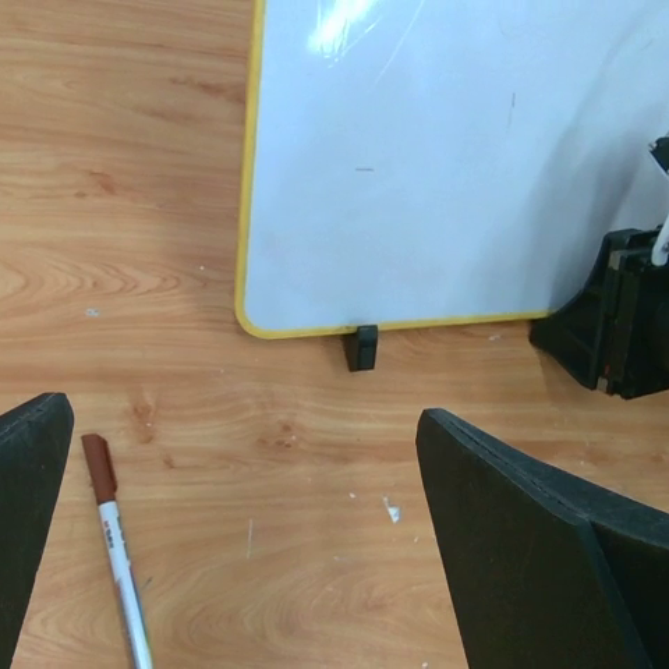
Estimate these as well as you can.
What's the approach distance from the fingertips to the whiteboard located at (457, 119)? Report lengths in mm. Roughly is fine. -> 233 mm
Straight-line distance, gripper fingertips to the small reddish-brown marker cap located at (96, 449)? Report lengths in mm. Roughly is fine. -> 224 mm
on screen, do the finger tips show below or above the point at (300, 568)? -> Above
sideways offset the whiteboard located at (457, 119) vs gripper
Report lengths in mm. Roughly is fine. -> Right: 116 mm
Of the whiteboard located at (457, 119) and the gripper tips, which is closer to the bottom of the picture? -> The gripper tips
